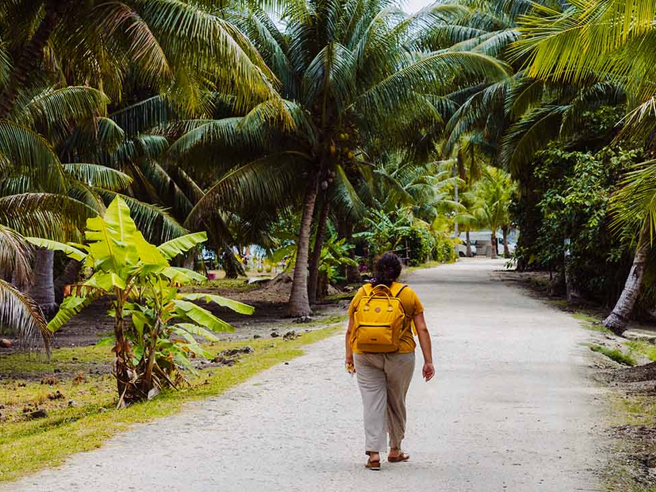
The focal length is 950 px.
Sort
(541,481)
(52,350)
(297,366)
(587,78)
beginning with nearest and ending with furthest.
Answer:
1. (541,481)
2. (297,366)
3. (52,350)
4. (587,78)

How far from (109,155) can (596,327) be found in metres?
12.2

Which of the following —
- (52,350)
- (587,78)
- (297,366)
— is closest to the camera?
(297,366)

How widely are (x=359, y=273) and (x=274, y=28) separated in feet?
58.5

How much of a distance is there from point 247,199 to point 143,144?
3.59 meters

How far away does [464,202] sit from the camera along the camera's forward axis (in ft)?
228

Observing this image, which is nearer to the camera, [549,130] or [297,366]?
[297,366]

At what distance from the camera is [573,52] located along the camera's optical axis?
840cm

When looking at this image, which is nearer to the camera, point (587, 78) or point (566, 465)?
point (566, 465)

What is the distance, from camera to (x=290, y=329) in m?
19.4

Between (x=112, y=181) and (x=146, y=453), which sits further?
(x=112, y=181)

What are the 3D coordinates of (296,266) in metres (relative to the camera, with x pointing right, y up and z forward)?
(-0.72, -0.46, 22.32)

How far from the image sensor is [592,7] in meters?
7.85

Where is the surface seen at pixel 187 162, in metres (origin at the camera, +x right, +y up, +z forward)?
(-3.45, 2.06, 23.38)

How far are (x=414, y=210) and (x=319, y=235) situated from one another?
30.1m

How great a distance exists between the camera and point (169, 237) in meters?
20.6

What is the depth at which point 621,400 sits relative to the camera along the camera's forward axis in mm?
9701

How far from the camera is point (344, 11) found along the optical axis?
70.7 feet

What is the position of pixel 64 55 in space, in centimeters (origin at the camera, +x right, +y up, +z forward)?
(-472, 342, 1697)

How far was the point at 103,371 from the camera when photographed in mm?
13849

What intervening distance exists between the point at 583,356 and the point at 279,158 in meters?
10.8

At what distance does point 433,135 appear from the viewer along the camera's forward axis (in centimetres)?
3176

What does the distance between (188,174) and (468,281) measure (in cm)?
1119
